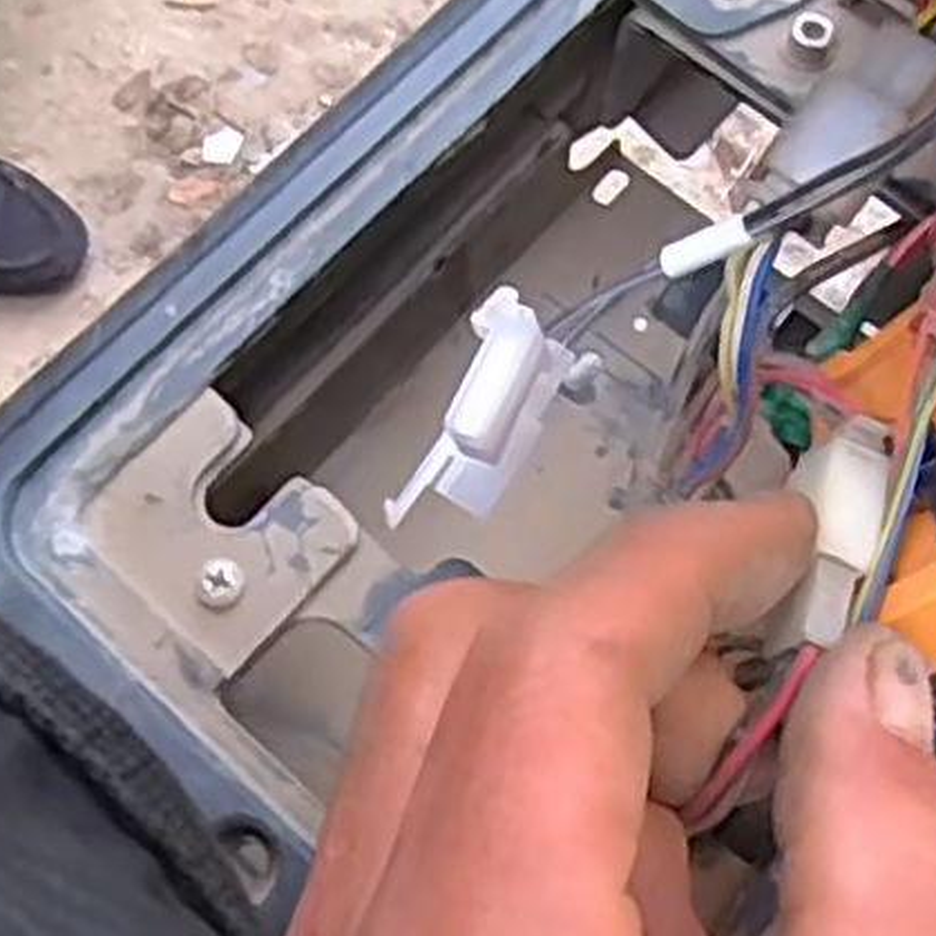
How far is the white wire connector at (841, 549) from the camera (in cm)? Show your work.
Edge pixels: (854, 418), (822, 649)
Physical size ≈ 3.3 cm
Size in the image = √((854 − 822)² + (649 − 418)²) = 233 px
Focal length ≈ 1320 px
Depth = focal length × physical size ÷ size in the image = 1320 × 3.3 ÷ 233 = 18.7 cm
